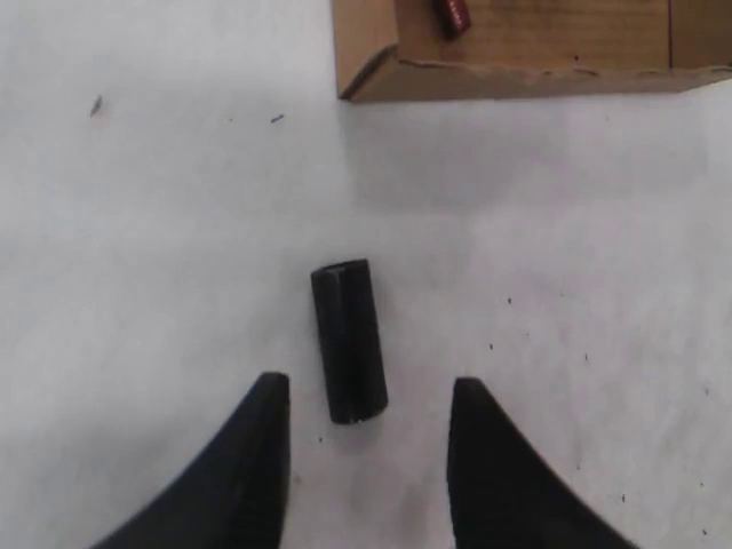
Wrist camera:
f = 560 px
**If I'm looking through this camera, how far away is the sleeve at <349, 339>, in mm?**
144

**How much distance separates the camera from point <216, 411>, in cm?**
14.8

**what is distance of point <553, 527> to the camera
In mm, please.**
75

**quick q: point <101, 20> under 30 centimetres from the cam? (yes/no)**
yes

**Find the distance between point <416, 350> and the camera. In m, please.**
0.166

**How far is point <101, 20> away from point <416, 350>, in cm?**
11.9

